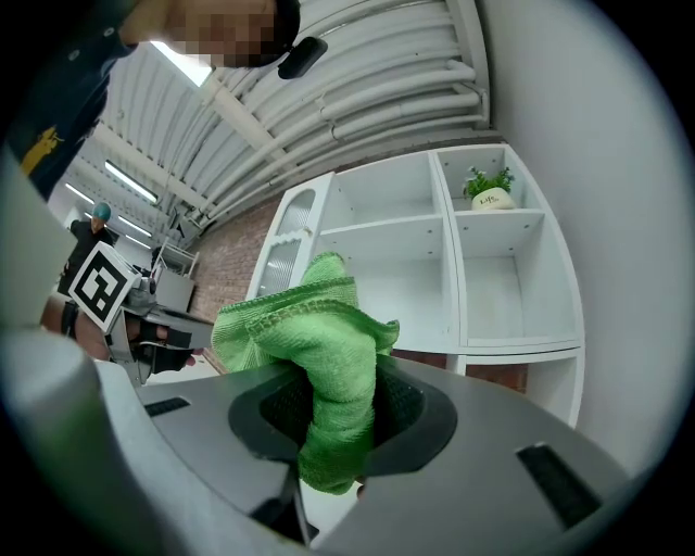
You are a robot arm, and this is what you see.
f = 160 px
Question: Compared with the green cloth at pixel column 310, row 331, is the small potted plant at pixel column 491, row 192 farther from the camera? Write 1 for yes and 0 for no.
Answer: 1

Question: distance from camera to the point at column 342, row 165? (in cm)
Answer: 124.6 cm

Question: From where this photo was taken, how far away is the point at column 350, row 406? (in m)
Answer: 0.070 m

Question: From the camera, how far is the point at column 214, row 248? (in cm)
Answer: 199.8 cm

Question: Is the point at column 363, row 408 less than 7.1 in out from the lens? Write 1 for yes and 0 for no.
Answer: 1

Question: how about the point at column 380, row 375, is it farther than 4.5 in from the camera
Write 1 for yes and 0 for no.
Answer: 0

